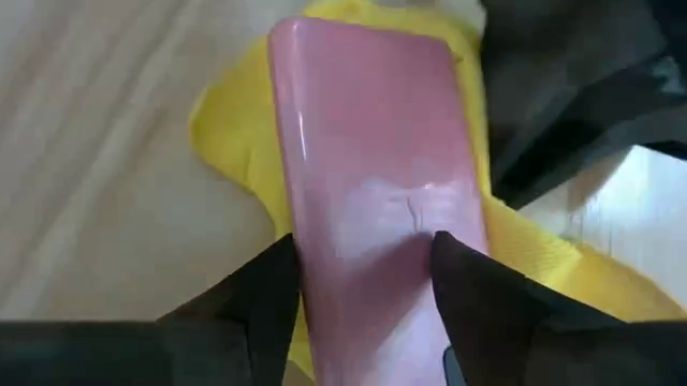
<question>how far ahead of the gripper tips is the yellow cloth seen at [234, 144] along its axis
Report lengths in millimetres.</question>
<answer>21 millimetres.</answer>
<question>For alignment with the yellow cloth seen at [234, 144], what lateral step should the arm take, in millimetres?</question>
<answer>47 millimetres to the left.</answer>
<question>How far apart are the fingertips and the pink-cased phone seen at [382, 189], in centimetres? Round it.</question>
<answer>2 centimetres.</answer>
